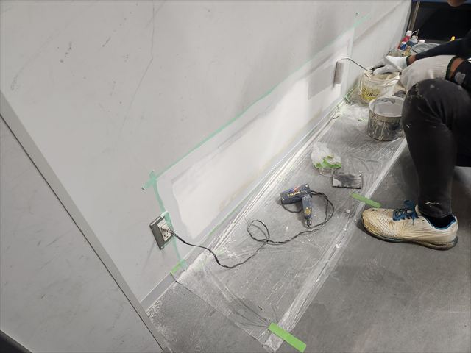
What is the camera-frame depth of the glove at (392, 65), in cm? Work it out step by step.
Edges: (373, 68), (407, 65)
Physical size across the line of sight ≈ 16.8 cm
Size in the image = √((407 − 373)² + (68 − 65)²) = 34 px
Focal length ≈ 310 px
Distance from the camera = focal length × physical size ÷ size in the image = 310 × 16.8 ÷ 34 = 153.2 cm
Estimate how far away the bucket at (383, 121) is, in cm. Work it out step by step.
Edges: (385, 96), (385, 141)
Physical size across the line of sight ≈ 23.1 cm
Size in the image = 141 − 96 = 45 px
Distance from the camera = focal length × physical size ÷ size in the image = 310 × 23.1 ÷ 45 = 159.1 cm
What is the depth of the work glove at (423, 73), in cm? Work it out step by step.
Edges: (400, 75), (453, 57)
Physical size across the line of sight ≈ 19.3 cm
Size in the image = √((453 − 400)² + (75 − 57)²) = 56 px
Distance from the camera = focal length × physical size ÷ size in the image = 310 × 19.3 ÷ 56 = 106.8 cm
